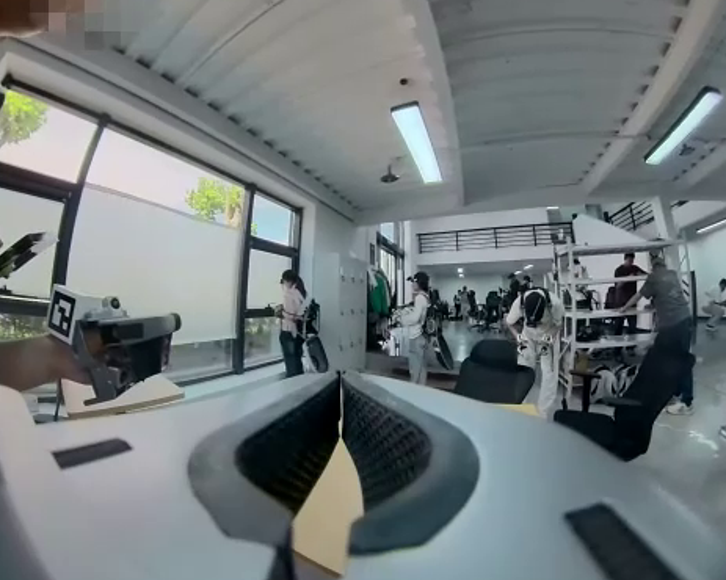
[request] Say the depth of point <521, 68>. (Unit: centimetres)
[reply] Somewhere near 112.2 cm.
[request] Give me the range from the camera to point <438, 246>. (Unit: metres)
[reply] 5.290 m from the camera.
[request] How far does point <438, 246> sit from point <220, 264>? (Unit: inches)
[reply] Straight line: 177.1 in.
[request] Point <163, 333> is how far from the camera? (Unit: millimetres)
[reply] I'd estimate 239 mm.
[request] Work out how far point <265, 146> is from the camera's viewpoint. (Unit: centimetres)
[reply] 211.9 cm from the camera.
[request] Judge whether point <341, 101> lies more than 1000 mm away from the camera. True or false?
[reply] true
